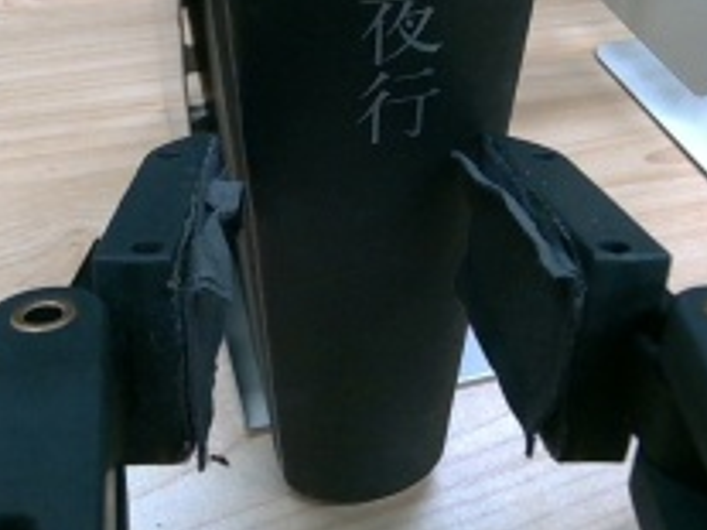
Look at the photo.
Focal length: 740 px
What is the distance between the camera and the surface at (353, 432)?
approx. 0.142 m
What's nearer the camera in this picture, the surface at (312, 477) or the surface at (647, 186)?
the surface at (312, 477)
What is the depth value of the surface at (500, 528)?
approx. 0.172 m
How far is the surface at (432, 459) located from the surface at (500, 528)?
approx. 0.023 m
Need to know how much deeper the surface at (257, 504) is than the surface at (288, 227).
approx. 0.070 m
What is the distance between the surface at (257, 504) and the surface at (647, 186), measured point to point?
approx. 0.166 m
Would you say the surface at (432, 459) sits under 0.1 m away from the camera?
nope
